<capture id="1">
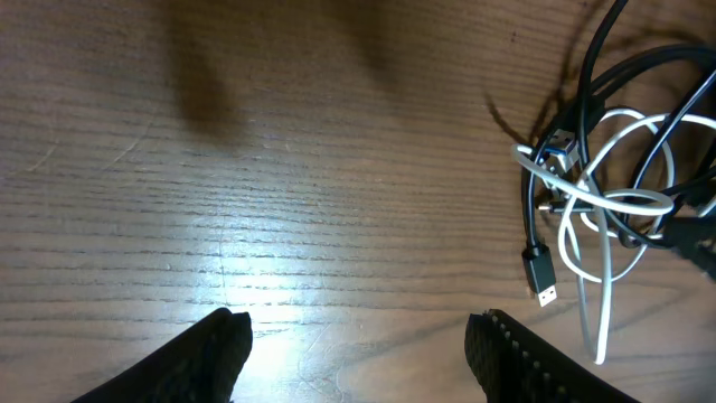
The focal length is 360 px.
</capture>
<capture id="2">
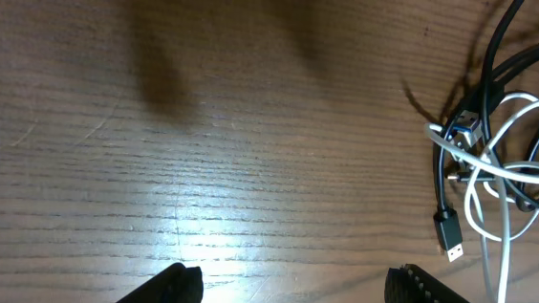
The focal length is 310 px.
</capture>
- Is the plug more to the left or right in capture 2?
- Right
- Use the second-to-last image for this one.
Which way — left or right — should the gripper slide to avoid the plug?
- Left
